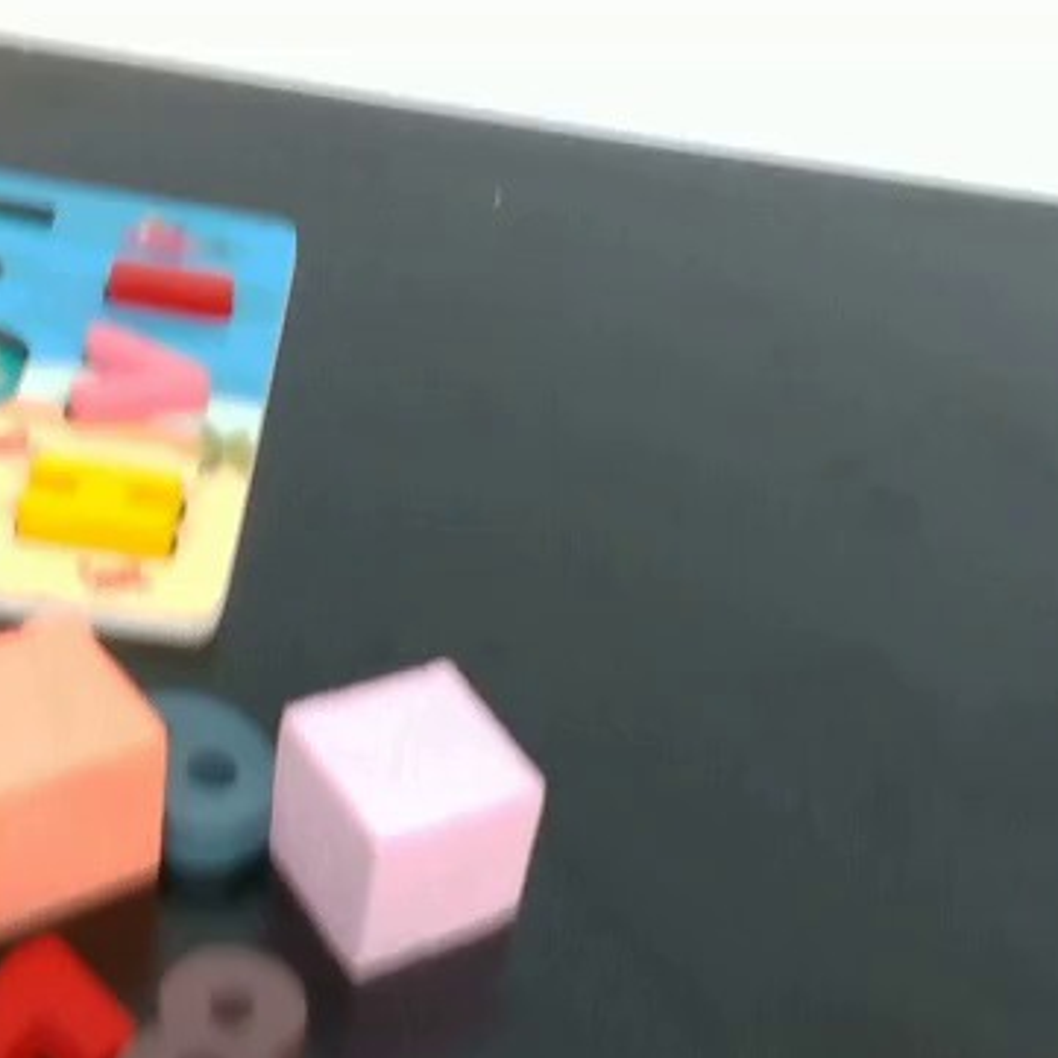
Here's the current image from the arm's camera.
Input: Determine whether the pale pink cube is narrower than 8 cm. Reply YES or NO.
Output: YES
